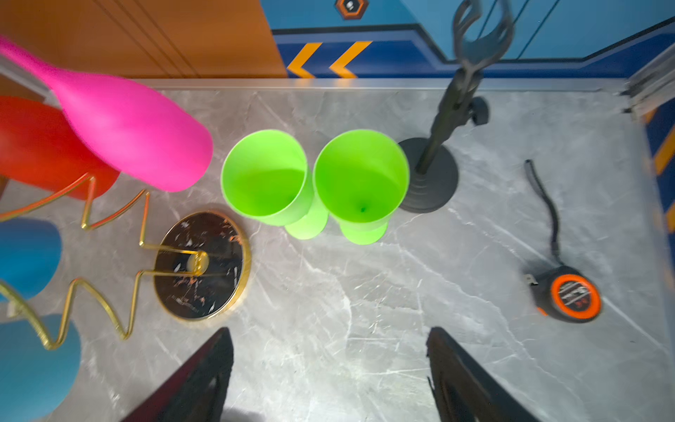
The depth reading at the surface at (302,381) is 321 millimeters.
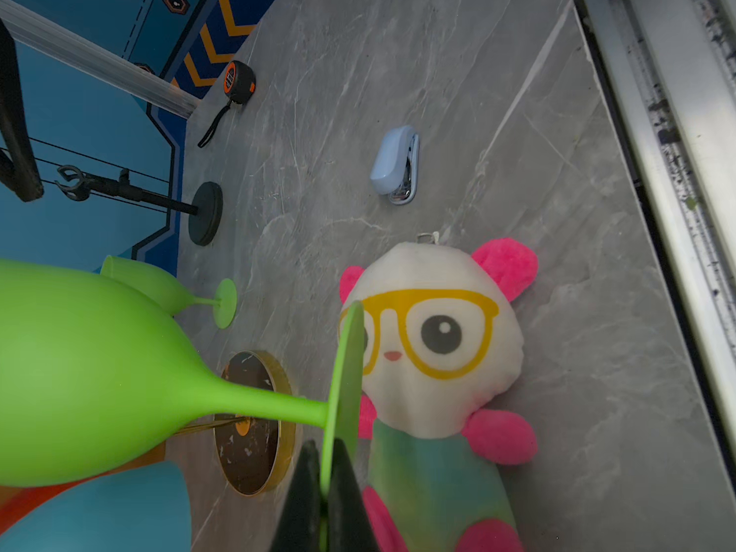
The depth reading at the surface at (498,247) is 220 millimeters.
